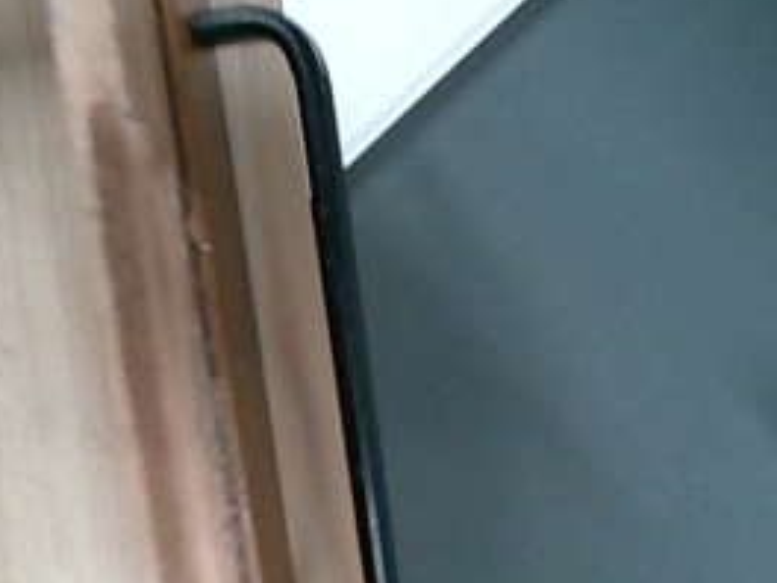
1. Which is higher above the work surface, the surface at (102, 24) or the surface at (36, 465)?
The surface at (102, 24).
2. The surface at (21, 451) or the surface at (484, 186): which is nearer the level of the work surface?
The surface at (484, 186).
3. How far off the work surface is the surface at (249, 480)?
10.6 inches.
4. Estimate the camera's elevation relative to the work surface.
20.8 inches.
